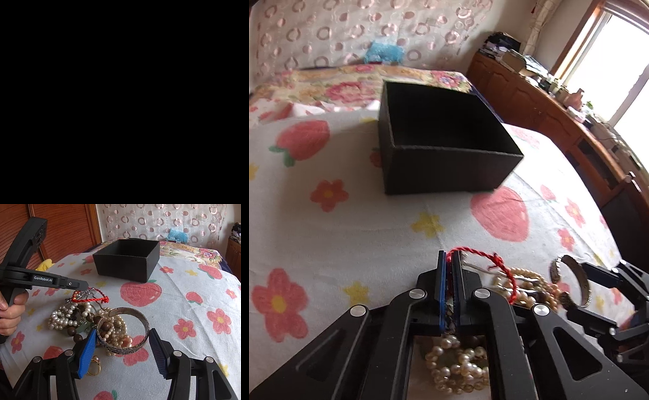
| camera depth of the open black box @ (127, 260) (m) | 0.210 |
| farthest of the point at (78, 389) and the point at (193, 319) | point at (193, 319) |
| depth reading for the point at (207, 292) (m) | 0.184 |
